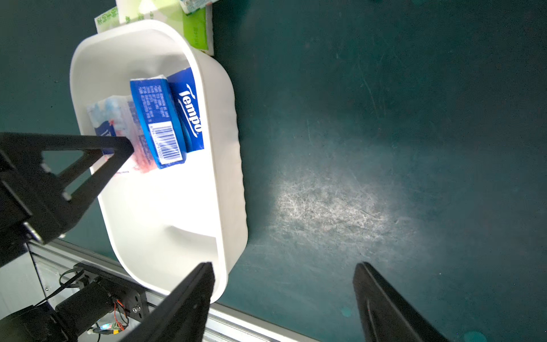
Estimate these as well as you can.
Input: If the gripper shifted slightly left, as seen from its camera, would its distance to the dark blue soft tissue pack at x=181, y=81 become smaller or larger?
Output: Smaller.
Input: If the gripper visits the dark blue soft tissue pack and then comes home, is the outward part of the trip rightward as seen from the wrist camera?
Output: No.
